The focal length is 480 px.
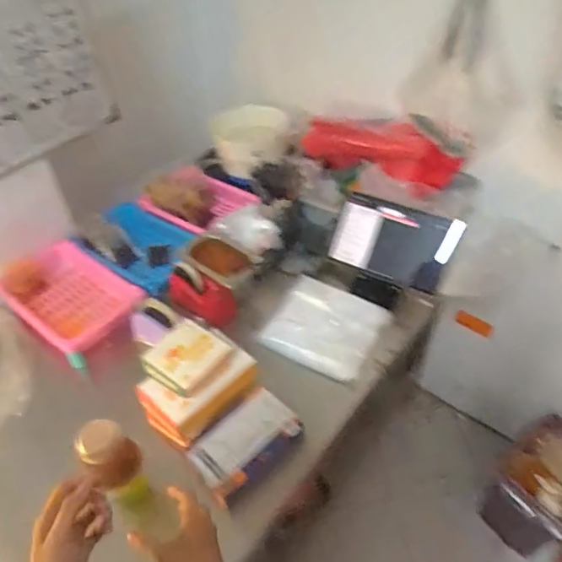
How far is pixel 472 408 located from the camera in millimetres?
1586

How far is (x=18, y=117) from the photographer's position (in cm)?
97.8

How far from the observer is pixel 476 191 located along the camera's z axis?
44.57 inches

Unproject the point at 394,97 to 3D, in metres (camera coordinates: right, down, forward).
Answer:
(0.283, -0.458, 1.206)

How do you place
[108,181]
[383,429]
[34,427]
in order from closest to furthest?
[34,427] < [108,181] < [383,429]

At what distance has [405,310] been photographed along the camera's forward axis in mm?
1095

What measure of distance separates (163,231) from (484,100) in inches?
34.27

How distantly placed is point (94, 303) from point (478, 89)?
1051 millimetres

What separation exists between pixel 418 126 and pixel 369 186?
183mm

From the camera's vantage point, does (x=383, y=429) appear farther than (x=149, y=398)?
Yes

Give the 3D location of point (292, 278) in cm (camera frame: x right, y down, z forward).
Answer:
(2.6, -0.7, 109.1)

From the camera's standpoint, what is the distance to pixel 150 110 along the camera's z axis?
1151mm

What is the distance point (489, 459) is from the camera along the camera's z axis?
1511 mm

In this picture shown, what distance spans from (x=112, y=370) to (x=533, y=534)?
48.32 inches

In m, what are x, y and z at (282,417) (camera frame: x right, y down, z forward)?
(0.002, 0.239, 0.847)

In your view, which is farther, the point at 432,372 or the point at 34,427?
the point at 432,372

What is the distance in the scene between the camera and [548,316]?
1275mm

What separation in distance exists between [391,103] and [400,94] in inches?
1.20

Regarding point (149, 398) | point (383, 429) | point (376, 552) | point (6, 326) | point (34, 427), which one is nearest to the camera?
point (149, 398)

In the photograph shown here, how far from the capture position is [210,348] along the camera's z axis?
2.658 feet

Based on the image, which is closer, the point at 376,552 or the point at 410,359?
the point at 376,552

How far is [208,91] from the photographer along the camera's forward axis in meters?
1.174

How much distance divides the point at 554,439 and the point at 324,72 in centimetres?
118.8
